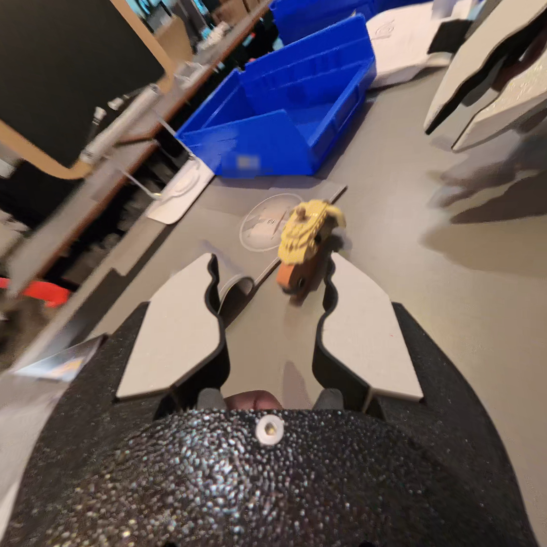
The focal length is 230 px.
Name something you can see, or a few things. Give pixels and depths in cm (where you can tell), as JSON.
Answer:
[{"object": "blue bin", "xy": [281, 118], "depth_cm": 27.4}, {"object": "grey table", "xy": [414, 310]}, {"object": "small toy", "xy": [308, 245], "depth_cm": 22.2}, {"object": "white padded envelope", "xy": [399, 38], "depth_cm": 35.7}]

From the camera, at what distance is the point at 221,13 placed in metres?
1.929

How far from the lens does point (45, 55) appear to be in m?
0.392

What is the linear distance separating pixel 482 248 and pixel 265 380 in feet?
0.748

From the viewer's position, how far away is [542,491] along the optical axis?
123 millimetres

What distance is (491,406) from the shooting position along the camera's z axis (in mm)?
148

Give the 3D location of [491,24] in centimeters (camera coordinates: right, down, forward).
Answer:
(14.9, -17.0, 15.7)

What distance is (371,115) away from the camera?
0.360 m

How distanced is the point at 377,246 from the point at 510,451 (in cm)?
17.5

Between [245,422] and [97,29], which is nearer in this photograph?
[245,422]

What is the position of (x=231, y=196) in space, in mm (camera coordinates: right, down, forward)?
(-80, -148, 438)

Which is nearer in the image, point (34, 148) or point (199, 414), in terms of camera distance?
point (199, 414)

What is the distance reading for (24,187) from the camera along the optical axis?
1900mm

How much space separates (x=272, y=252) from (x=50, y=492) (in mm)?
274

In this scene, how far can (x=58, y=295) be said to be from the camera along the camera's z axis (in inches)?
105.37

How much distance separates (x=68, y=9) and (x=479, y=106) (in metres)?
0.658

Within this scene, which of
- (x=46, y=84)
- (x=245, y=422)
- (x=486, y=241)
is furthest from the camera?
(x=46, y=84)

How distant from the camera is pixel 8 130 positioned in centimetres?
39.3
